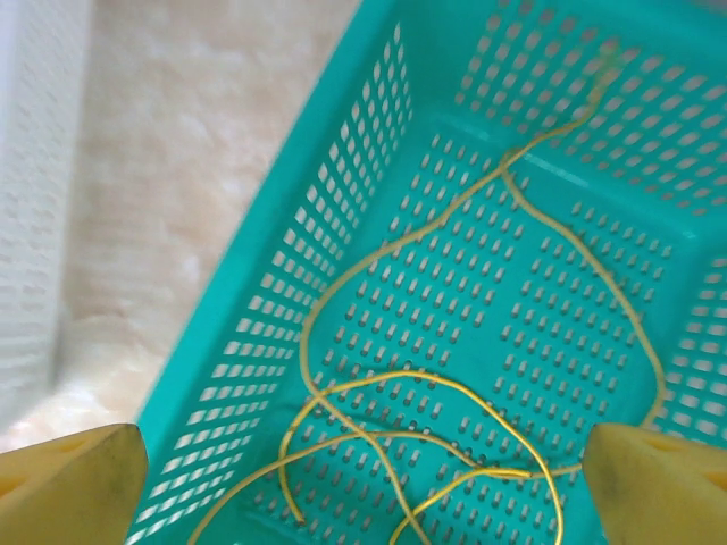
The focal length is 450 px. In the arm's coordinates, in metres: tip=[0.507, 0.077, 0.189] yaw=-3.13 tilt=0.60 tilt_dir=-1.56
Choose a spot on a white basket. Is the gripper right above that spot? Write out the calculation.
White basket: pixel (43, 33)
Where the gripper would land: (365, 380)
Gap right in the image ≈ -0.156 m
Gap up in the image ≈ 0.173 m
Image right, in the arm's axes = (cos(yaw), sin(yaw)) = (cos(-3.13), sin(-3.13)) = (-1.000, -0.012)
Image up, in the arm's axes = (-sin(yaw), cos(yaw)) = (0.012, -1.000)
Move = gap right × image right + gap up × image up = -0.156 × (-1.000, -0.012) + 0.173 × (0.012, -1.000) = (0.158, -0.171) m
Goal = tip + move = (0.507, 0.077) + (0.158, -0.171) = (0.665, -0.094) m
Distance to move = √(0.158² + (-0.171)²) = 0.233 m
Lined up (within 0.02 m)? 0.233 ≥ 0.02, so no
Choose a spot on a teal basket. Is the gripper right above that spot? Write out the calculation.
Teal basket: pixel (433, 85)
Where the gripper would land: (365, 380)
Gap right in the image ≈ 0.041 m
Gap up in the image ≈ 0.171 m
Image right, in the arm's axes = (cos(yaw), sin(yaw)) = (cos(-3.13), sin(-3.13)) = (-1.000, -0.012)
Image up, in the arm's axes = (-sin(yaw), cos(yaw)) = (0.012, -1.000)
Move = gap right × image right + gap up × image up = 0.041 × (-1.000, -0.012) + 0.171 × (0.012, -1.000) = (-0.039, -0.171) m
Goal = tip + move = (0.507, 0.077) + (-0.039, -0.171) = (0.468, -0.094) m
Distance to move = √((-0.039)² + (-0.171)²) = 0.175 m
Lined up (within 0.02 m)? 0.175 ≥ 0.02, so no
